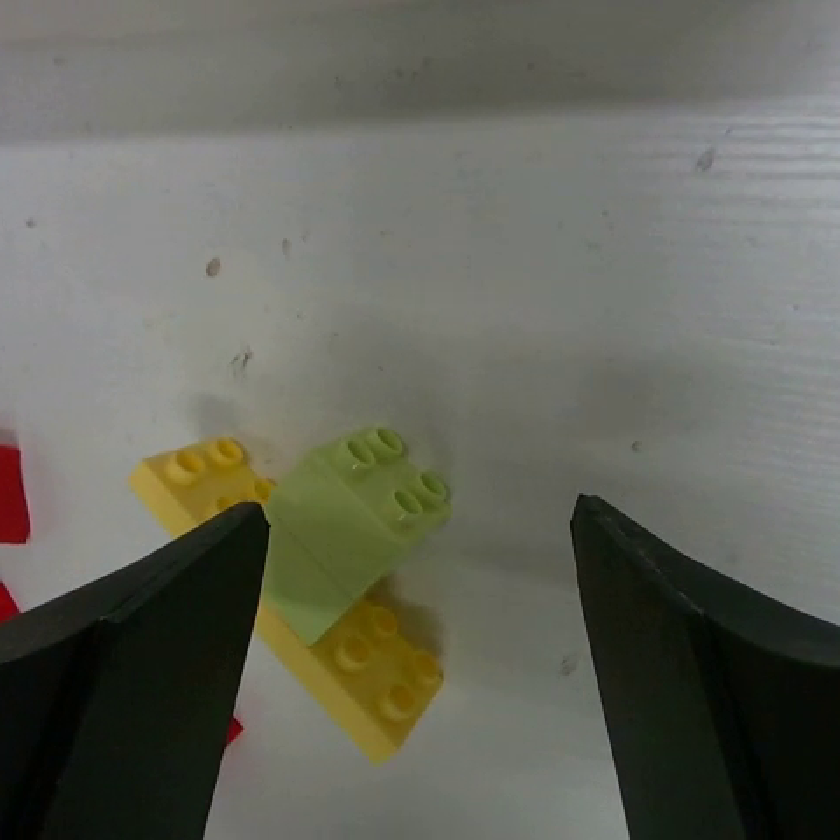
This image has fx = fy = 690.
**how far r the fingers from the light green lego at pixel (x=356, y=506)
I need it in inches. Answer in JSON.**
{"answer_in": 0.6}

